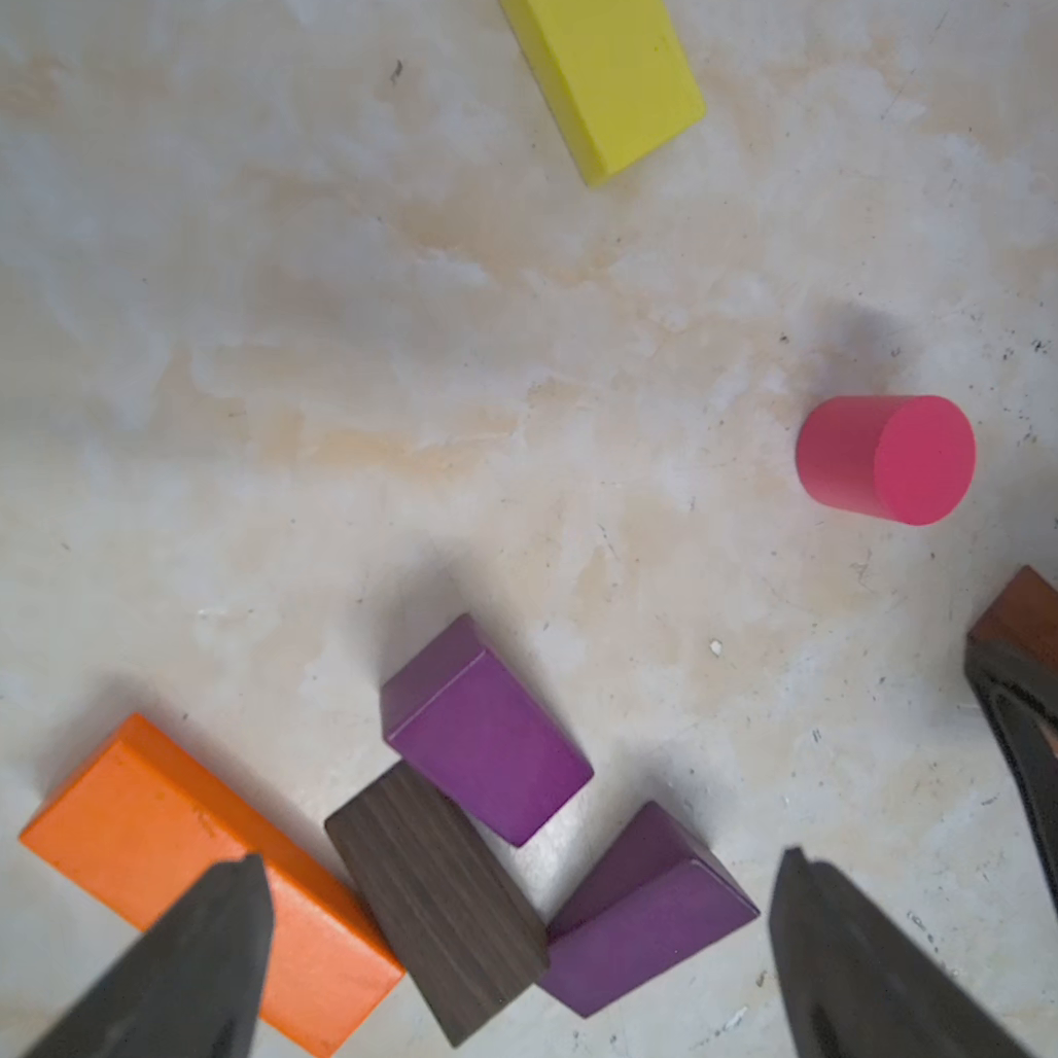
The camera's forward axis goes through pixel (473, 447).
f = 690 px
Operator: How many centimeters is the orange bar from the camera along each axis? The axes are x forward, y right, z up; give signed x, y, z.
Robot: 15.2, -8.0, -6.9
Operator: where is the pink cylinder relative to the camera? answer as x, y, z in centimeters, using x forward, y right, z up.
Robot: 16.6, 9.2, 0.9
